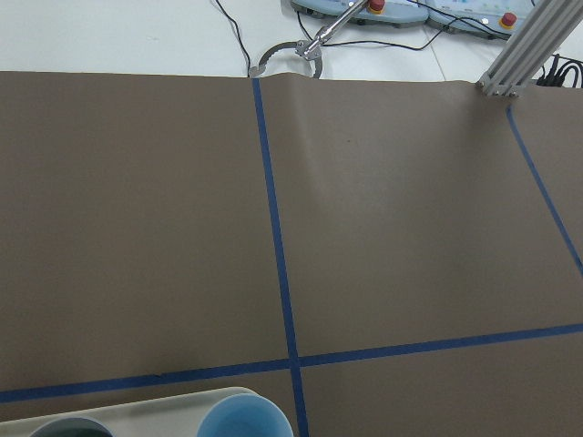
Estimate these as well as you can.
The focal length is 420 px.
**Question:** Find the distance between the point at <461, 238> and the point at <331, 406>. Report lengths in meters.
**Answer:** 0.271 m.

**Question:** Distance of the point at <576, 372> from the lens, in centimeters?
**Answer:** 48.4 cm.

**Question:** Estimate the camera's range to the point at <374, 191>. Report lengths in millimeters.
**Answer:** 555 mm.

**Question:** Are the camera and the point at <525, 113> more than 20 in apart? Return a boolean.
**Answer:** True

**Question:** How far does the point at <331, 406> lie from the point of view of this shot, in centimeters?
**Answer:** 42.2 cm.

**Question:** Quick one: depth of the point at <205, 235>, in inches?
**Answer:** 19.1 in.

